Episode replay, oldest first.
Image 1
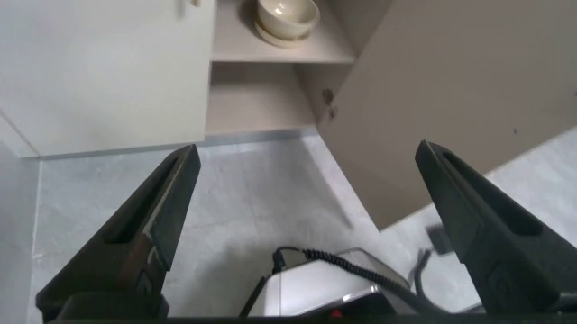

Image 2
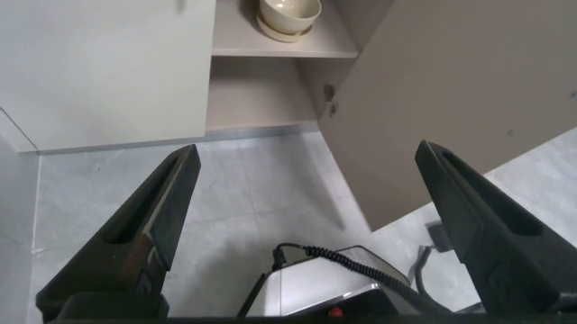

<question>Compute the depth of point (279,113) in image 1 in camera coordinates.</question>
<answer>~0.971 m</answer>
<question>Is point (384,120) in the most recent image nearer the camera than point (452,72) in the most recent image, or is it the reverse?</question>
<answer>point (452,72) in the most recent image</answer>
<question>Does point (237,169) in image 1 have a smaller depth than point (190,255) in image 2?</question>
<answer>no</answer>
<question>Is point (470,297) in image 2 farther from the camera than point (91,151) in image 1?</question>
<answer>yes</answer>
